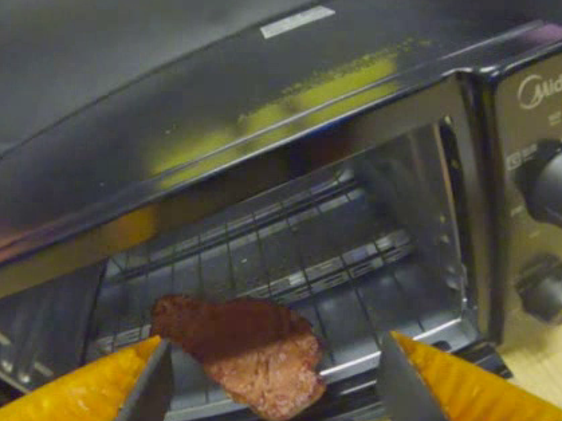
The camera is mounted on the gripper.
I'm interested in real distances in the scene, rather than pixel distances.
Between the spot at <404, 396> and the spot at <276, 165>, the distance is 0.089 m.
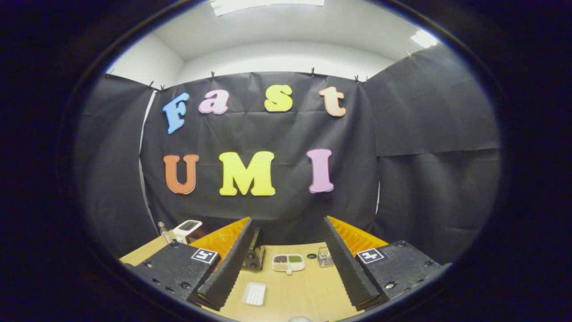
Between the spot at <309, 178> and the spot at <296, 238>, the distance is 0.473 m.
